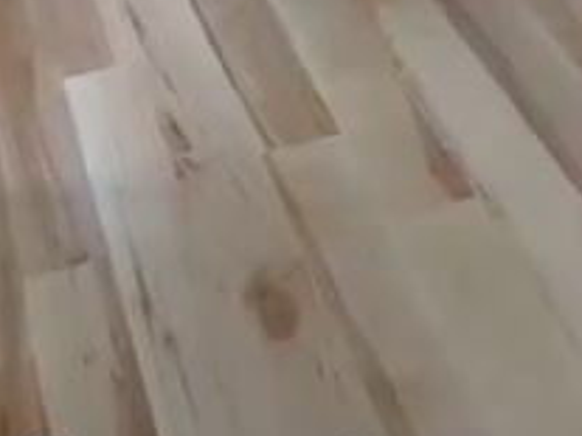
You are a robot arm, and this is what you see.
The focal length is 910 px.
How far is the spot at pixel column 26, row 153 from me, looking through this camera? 49.2 centimetres
What's the camera's distance to the spot at pixel column 68, row 99? 52.1 centimetres
Quick one: the spot at pixel column 355, row 102 or the spot at pixel column 12, row 271, which is farther out from the camera? the spot at pixel column 355, row 102
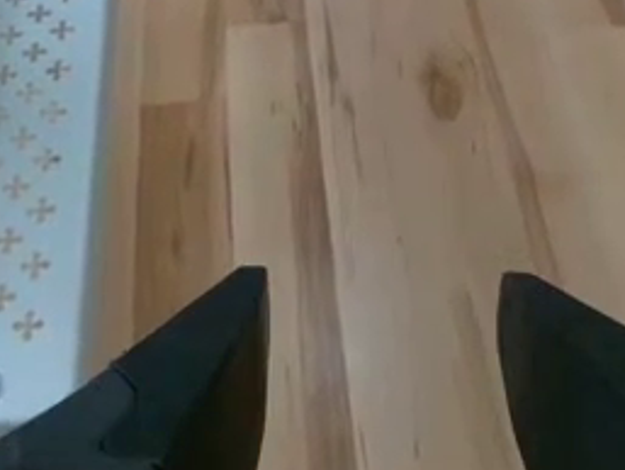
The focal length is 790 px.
How far is the spot at pixel column 594, row 303 from me, looking through this camera? 34.2 centimetres
What's the camera's distance to the spot at pixel column 582, row 220? 36.2 centimetres
Quick one: the spot at pixel column 397, row 305 or the spot at pixel column 594, row 468, which is farther out from the camera? the spot at pixel column 397, row 305
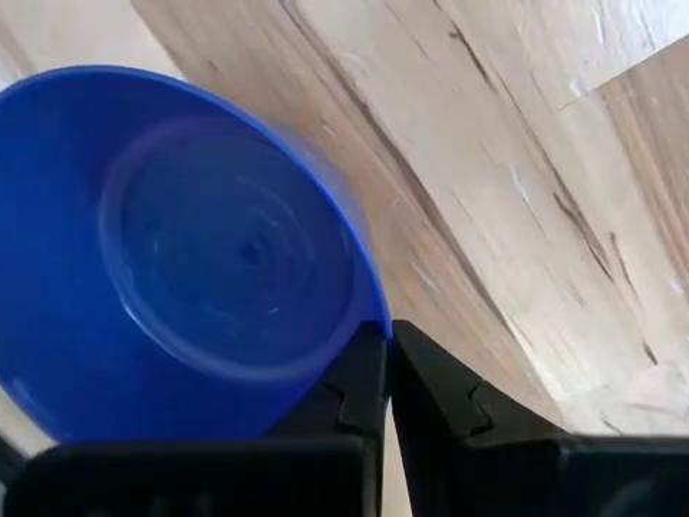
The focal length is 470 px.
How far is the spot at pixel column 497, row 66 from me, looking through this camera? 13.4 centimetres
What's the camera's distance to the spot at pixel column 82, row 342? 14.6 centimetres
Quick one: the spot at pixel column 445, row 342 or the spot at pixel column 151, row 428, which is farther out from the camera? the spot at pixel column 445, row 342
